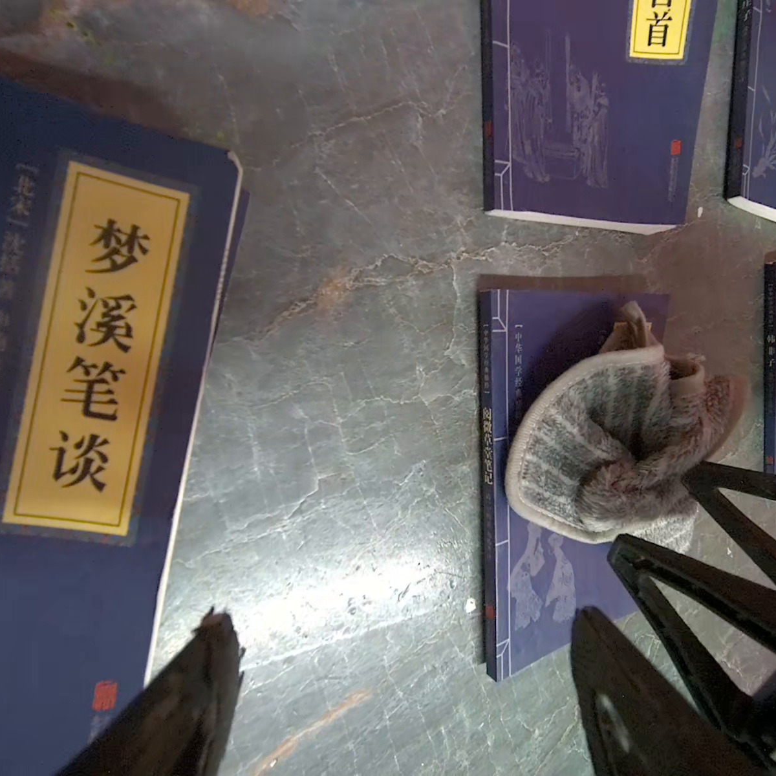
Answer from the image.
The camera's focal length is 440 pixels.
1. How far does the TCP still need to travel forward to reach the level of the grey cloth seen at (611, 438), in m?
It's 0.140 m.
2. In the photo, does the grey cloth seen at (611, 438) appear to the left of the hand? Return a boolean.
false
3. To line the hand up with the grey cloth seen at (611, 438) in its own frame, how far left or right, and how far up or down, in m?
The gripper should go 0.114 m to the right and 0.045 m down.
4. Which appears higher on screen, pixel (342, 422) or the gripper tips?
Pixel (342, 422) is higher in the shot.
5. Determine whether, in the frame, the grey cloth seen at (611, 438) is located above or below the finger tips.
The grey cloth seen at (611, 438) appears above the finger tips in the frame.
